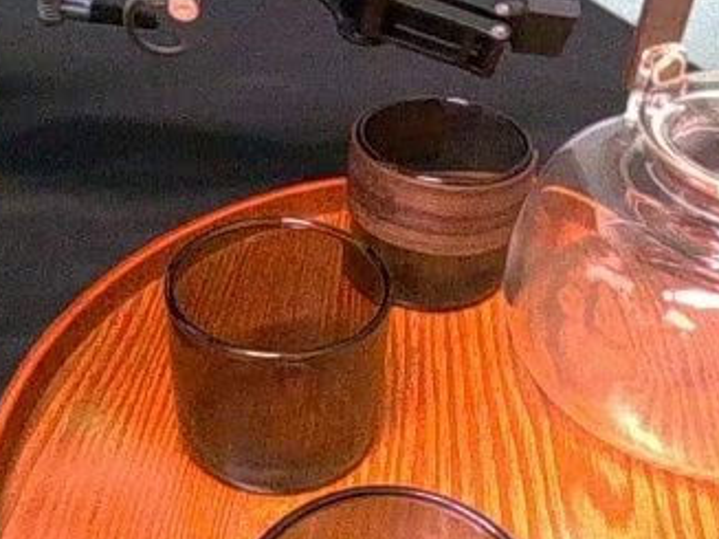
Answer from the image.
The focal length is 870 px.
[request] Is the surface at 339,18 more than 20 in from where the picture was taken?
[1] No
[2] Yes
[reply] [1] No
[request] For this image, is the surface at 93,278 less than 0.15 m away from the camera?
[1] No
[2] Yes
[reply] [1] No
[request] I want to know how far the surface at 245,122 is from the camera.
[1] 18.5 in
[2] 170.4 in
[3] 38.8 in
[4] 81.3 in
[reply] [1] 18.5 in
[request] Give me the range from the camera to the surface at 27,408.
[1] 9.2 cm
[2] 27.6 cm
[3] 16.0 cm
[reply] [2] 27.6 cm
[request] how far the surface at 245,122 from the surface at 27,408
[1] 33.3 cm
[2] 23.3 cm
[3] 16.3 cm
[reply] [2] 23.3 cm
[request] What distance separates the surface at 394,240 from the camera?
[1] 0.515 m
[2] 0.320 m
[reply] [2] 0.320 m
